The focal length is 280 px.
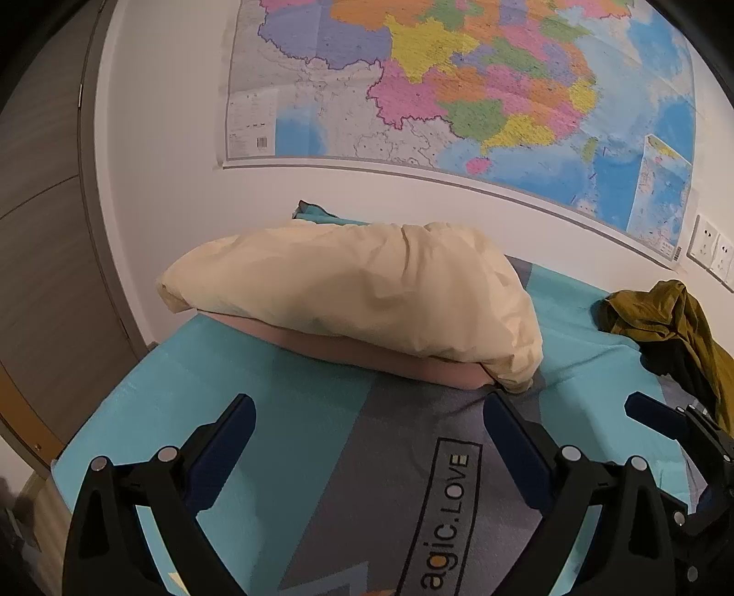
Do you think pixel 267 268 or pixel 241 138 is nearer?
pixel 267 268

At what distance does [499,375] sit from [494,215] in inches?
10.99

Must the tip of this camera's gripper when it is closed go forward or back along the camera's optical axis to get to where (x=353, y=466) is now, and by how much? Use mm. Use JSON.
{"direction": "forward", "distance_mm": 50}

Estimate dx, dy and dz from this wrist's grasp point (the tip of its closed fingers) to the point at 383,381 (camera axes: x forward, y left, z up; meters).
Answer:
(0.115, -0.015, -0.022)

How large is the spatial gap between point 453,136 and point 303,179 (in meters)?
0.270

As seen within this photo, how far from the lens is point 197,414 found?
0.640ft

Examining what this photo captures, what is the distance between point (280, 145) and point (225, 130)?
0.153 m

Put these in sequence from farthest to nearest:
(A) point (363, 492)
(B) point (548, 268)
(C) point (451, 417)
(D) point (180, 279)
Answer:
1. (B) point (548, 268)
2. (D) point (180, 279)
3. (C) point (451, 417)
4. (A) point (363, 492)

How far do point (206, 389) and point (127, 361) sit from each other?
4.083 feet

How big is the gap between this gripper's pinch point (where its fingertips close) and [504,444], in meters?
0.067

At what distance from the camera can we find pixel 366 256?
0.275 metres

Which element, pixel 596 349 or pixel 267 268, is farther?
pixel 596 349

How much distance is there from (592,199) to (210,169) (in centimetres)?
74.4

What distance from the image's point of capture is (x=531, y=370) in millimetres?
213

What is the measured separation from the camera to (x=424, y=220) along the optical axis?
431 millimetres

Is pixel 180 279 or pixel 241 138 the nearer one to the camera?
pixel 180 279

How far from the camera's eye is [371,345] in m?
0.238

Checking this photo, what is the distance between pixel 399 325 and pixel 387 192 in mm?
299

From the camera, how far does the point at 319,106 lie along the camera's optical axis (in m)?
0.370

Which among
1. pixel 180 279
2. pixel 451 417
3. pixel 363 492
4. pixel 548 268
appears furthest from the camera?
pixel 548 268

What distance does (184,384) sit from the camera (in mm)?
216

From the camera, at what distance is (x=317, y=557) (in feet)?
0.409

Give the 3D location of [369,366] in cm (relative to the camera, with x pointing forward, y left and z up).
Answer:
(24.7, -0.3, -4.4)

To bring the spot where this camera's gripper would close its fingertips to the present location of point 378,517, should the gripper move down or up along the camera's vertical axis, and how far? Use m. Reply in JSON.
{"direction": "down", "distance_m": 0.096}

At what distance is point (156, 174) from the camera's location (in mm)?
560

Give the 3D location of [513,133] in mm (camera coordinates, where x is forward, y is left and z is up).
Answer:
(304, -211, 266)

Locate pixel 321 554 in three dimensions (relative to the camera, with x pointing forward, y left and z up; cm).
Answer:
(12.7, 2.8, -14.6)
